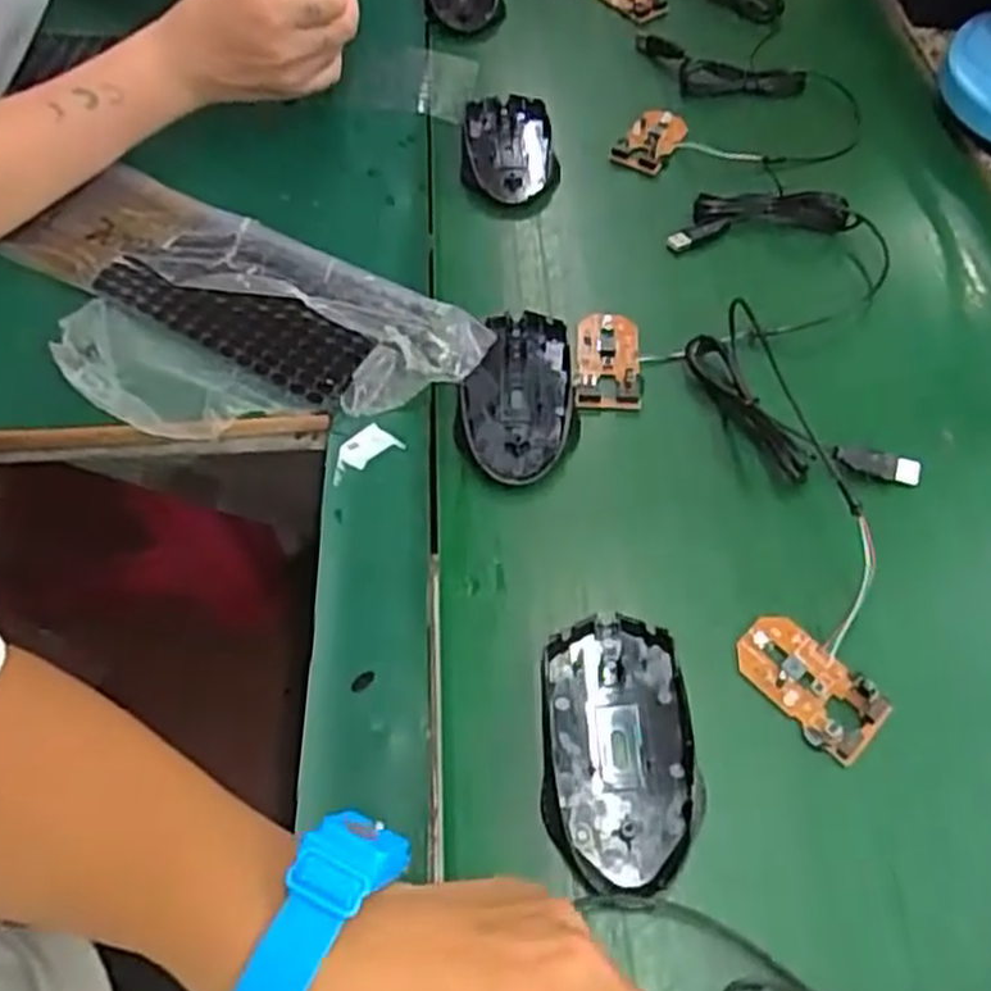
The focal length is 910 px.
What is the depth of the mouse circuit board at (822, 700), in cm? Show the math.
Edge pixels: (742, 634), (872, 741)
Physical size ≈ 7.6 cm
Size in pixels = √((872 - 742)² + (741 - 634)²) = 168 px
Depth = focal length × physical size / size in pixels = 910 × 7.6 / 168 = 41.2 cm
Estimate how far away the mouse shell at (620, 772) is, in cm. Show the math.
Edge pixels: (618, 614), (617, 895)
Physical size ≈ 12.0 cm
Size in pixels = √((618 - 617)² + (895 - 614)²) = 281 px
Depth = focal length × physical size / size in pixels = 910 × 12.0 / 281 = 38.9 cm
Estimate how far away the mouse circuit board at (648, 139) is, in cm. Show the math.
Edge pixels: (673, 113), (628, 169)
Physical size ≈ 5.2 cm
Size in pixels = √((673 - 628)² + (169 - 113)²) = 72 px
Depth = focal length × physical size / size in pixels = 910 × 5.2 / 72 = 65.7 cm
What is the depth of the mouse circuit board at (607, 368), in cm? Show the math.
Edge pixels: (607, 314), (607, 410)
Physical size ≈ 5.5 cm
Size in pixels = 410 - 314 = 96 px
Depth = focal length × physical size / size in pixels = 910 × 5.5 / 96 = 52.1 cm
